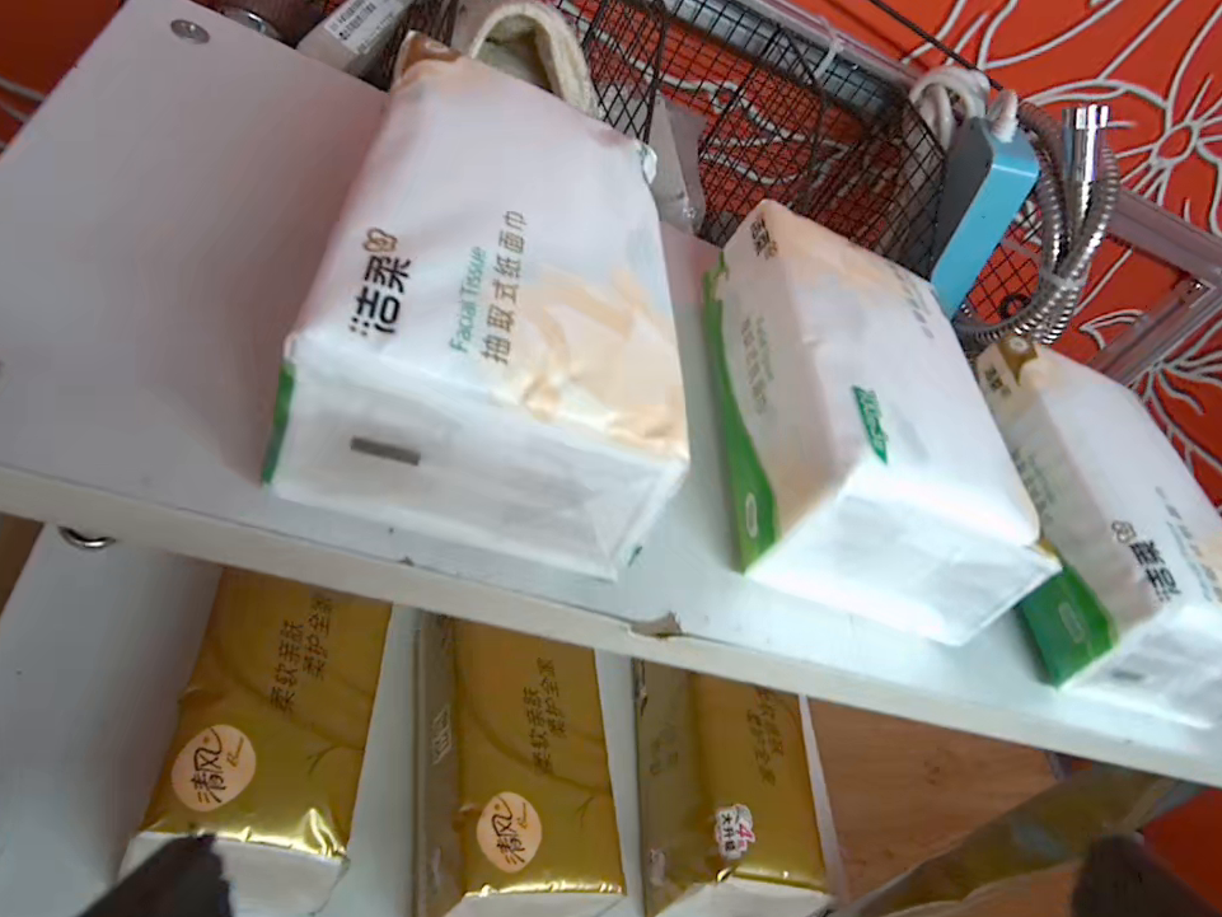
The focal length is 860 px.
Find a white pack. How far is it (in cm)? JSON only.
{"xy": [883, 513], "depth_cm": 23.3}
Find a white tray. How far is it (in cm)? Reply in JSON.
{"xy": [94, 645], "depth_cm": 41.8}
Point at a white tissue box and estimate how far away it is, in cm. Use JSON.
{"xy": [1162, 628], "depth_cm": 27.3}
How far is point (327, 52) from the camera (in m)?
0.34
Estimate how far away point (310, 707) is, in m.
0.37
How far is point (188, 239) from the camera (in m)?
0.23
